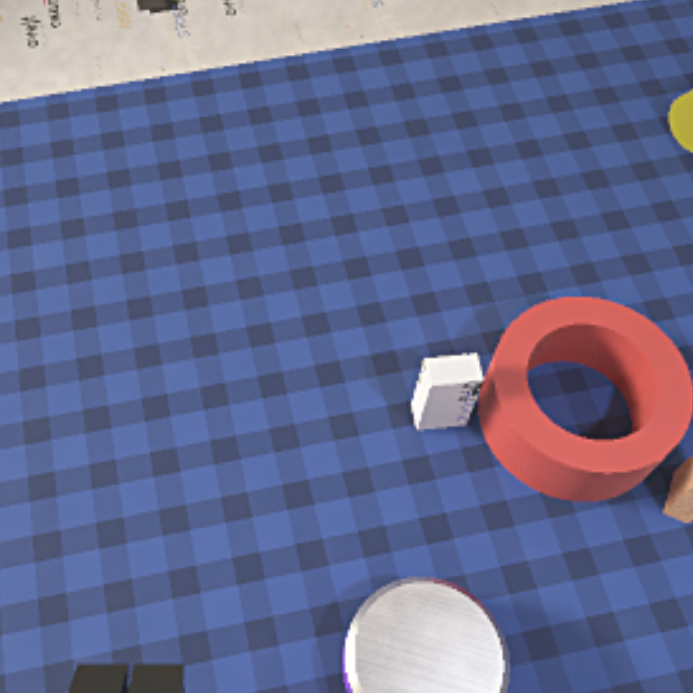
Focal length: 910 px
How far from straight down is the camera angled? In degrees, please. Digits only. 29
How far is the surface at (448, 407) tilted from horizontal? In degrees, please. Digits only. 90
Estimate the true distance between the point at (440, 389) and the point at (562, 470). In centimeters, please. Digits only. 8.2
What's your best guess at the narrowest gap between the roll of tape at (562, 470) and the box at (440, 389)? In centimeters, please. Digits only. 1.0
